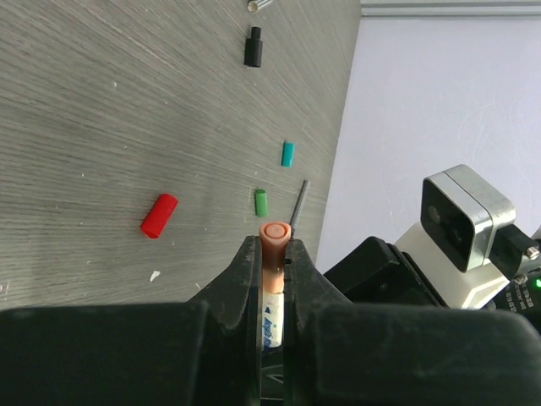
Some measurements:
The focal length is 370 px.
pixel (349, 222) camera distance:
0.74 metres
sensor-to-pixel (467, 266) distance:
0.18 metres
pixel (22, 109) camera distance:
0.16 metres
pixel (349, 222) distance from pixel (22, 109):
0.65 metres
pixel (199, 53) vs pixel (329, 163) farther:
pixel (329, 163)
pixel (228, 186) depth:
0.34 metres
